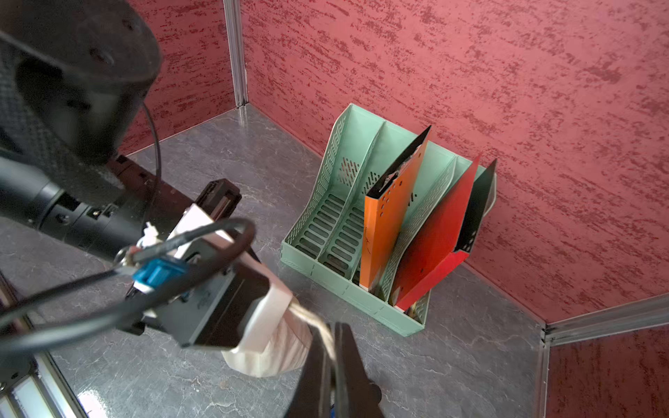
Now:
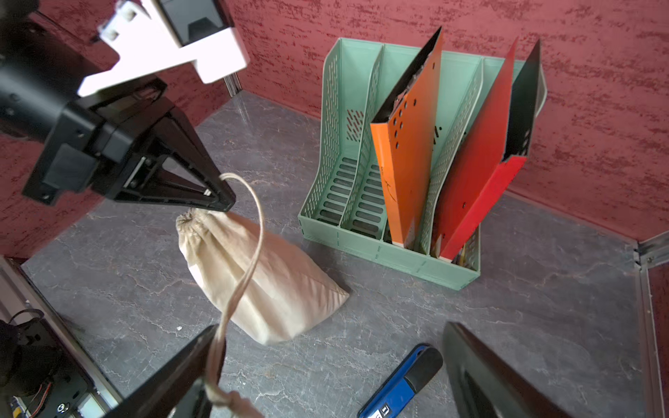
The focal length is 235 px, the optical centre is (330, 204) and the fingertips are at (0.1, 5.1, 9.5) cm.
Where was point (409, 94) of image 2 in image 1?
[398, 178]
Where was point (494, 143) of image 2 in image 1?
[451, 232]
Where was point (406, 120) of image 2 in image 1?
[392, 196]
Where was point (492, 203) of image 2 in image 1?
[442, 278]
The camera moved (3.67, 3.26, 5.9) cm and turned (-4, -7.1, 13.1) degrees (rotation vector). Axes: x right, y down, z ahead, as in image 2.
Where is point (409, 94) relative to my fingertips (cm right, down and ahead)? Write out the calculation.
Same point in image 1: (398, 178)
Lens distortion: small, but non-square pixels can throw off triangulation
Estimated depth ≈ 26.6 cm
Right of the camera ≈ 9.0 cm
Down from the camera ≈ -11.6 cm
From the fingertips = (right, down, depth) − fingertips = (9.0, -11.6, 26.6) − (0.1, 5.1, 9.5) = (8.9, -16.7, 17.1) cm
Between the fingers? no
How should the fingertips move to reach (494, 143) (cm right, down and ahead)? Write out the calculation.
Same point in image 1: (451, 232)
Lens distortion: small, but non-square pixels can throw off triangulation
Estimated depth ≈ 24.9 cm
Right of the camera ≈ 17.5 cm
Down from the camera ≈ -6.1 cm
From the fingertips = (right, down, depth) − fingertips = (17.5, -6.1, 24.9) − (0.1, 5.1, 9.5) = (17.4, -11.2, 15.4) cm
Between the fingers? no
